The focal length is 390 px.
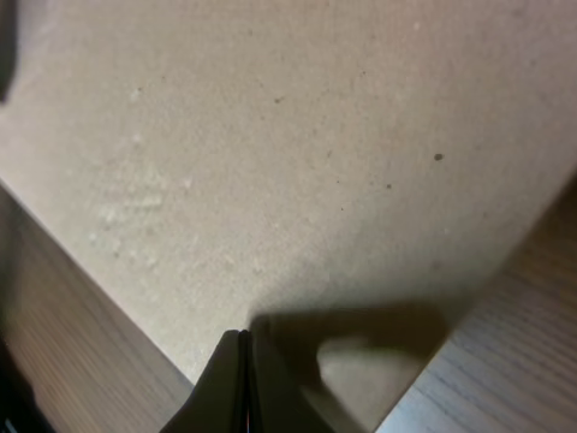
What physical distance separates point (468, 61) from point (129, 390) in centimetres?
27.7

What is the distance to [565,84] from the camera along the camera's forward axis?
0.231ft

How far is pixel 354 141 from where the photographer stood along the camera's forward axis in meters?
0.085

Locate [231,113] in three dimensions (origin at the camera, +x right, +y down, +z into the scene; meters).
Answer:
(-0.015, -0.026, 0.098)

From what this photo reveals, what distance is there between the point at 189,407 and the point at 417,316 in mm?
47

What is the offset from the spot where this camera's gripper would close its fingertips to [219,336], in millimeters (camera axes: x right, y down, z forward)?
(-8, -4, 5)

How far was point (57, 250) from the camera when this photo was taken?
29.6 centimetres

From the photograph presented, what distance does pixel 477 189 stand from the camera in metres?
0.076

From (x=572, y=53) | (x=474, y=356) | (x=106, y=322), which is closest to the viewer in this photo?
(x=572, y=53)

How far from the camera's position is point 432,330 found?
0.079 m

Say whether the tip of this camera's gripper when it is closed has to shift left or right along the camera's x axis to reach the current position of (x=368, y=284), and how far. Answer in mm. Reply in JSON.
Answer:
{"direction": "right", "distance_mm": 27}

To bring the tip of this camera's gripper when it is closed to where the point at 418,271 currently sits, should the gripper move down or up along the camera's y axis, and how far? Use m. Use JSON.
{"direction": "up", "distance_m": 0.024}

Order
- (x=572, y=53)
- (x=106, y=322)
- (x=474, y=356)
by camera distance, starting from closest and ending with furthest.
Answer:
(x=572, y=53) → (x=474, y=356) → (x=106, y=322)

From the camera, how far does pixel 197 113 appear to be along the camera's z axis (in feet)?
0.337

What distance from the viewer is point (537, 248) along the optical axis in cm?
16.0

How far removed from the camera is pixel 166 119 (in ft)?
0.353

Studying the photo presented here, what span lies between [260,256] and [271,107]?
0.036 m

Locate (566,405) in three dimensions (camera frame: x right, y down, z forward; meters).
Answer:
(0.103, 0.071, 0.157)

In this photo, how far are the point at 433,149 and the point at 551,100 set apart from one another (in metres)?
0.020

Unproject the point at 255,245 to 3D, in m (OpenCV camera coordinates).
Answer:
(-0.008, 0.007, 0.095)

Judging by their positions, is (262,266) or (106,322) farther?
(106,322)

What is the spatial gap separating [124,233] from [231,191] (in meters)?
0.040

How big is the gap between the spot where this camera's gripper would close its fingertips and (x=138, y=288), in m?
0.040

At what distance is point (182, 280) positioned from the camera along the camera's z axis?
0.104 m

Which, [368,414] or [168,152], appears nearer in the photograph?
[368,414]

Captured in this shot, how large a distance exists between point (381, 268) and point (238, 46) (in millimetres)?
64

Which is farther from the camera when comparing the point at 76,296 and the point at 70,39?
the point at 76,296
